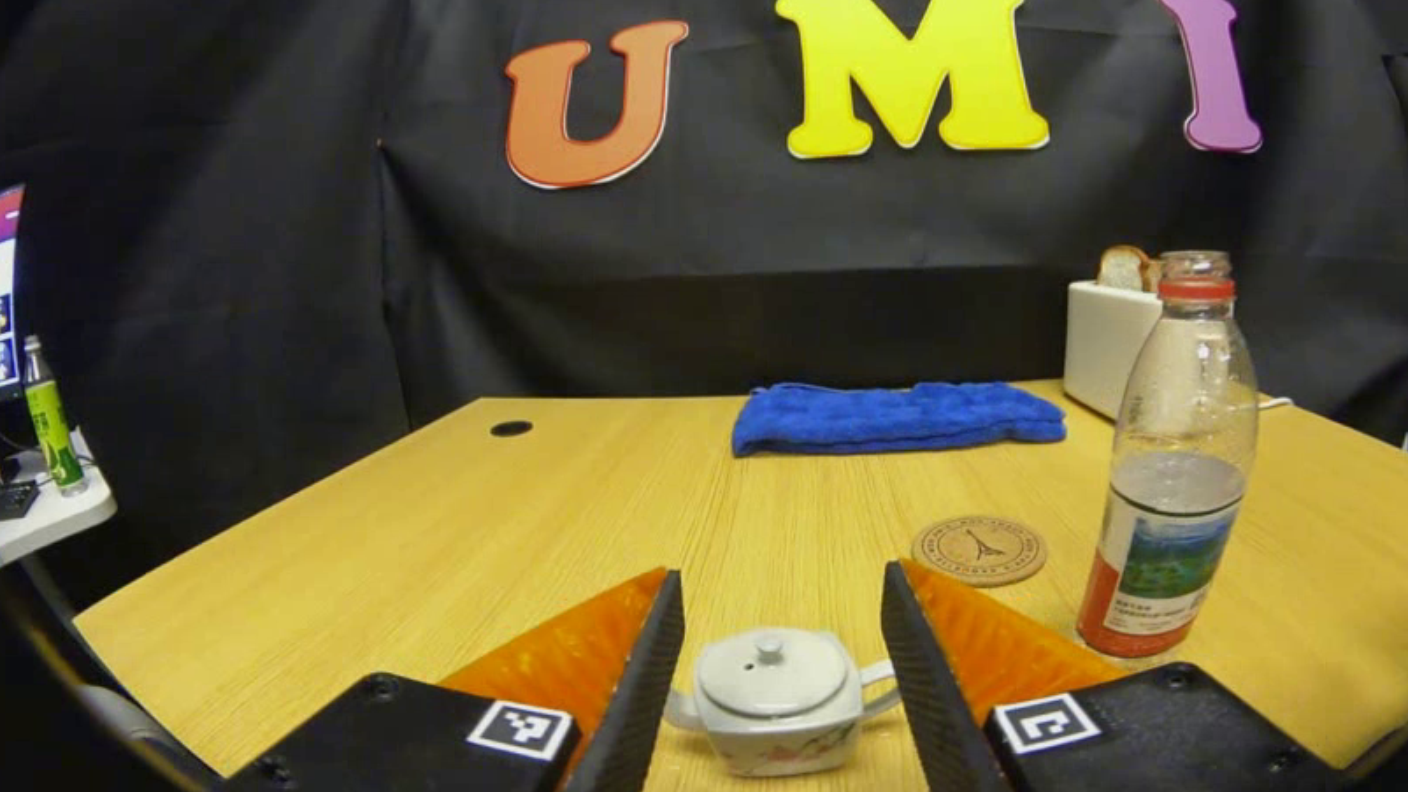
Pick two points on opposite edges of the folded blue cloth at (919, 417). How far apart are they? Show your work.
Actual span ~ 32.6 cm
Edges: (735, 420), (1064, 415)
Span in pixels = sqrt((1064 - 735)**2 + (420 - 415)**2) = 329 px
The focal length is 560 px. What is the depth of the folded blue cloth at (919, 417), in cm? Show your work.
Distance from the camera = focal length * actual span / span in pixels = 560 * 32.6 / 329 = 55.5 cm
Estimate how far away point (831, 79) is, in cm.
63.8
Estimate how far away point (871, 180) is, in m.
0.645
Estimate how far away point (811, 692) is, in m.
0.128
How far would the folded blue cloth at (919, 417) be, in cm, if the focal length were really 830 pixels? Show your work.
Distance from the camera = focal length * actual span / span in pixels = 830 * 32.6 / 329 = 82.2 cm
